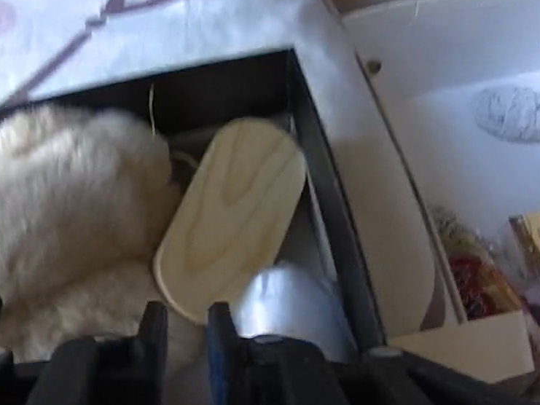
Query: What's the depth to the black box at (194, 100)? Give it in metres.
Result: Approximately 0.236 metres.
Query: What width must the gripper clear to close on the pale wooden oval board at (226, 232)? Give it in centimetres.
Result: I'd say 4.5 centimetres.
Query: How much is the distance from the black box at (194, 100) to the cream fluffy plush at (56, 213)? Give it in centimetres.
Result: Roughly 8.0 centimetres.
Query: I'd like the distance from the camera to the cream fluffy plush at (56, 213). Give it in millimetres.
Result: 195 millimetres, roughly.
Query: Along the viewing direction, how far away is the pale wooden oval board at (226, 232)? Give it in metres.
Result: About 0.219 metres.
